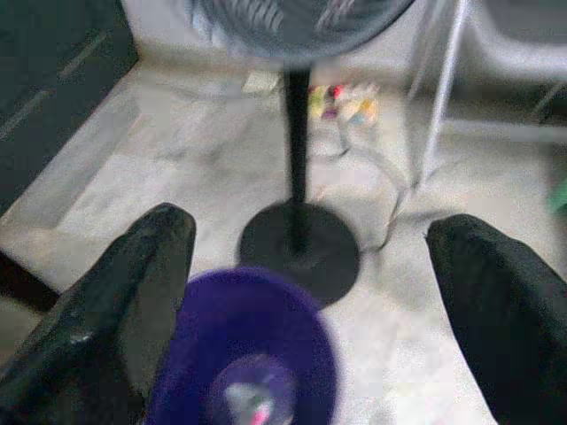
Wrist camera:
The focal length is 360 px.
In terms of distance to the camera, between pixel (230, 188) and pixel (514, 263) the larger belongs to pixel (230, 188).
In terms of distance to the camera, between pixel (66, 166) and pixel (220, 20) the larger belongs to pixel (66, 166).
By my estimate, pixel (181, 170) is 39.1 inches from the camera.
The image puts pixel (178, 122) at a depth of 43.6 inches.
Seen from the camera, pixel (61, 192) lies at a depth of 38.1 inches.
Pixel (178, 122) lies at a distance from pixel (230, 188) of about 12.7 inches.
